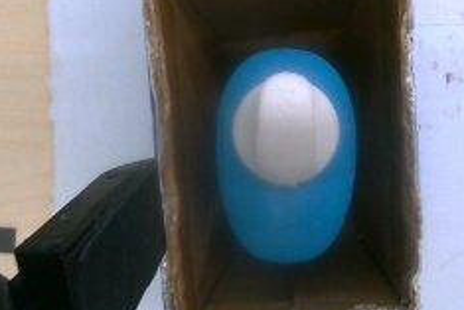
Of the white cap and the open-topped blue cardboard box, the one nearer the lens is the white cap.
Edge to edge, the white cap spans 3 centimeters.
